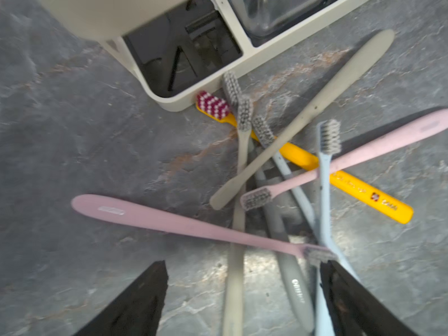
- How far forward, along the gripper's axis, is the beige handle at [234, 291] from the tips of the jaws, in centimeters?
- About 2.4 cm
- In the image seen by the wrist camera, must the arm shift upward or downward to aim at the grey handle at [295, 285]?
- Down
- Need depth of the grey handle at [295, 285] from the camera. [centimeters]
- About 14.2 cm
- how much do we translate the arm in the plane normal to the approach direction to target the beige handle at [234, 291]
[centimeters]
- 0.5 cm to the left and 5.4 cm down
- Where does the grey handle at [295, 285] sit, left or right, with respect to the gripper?
- Right
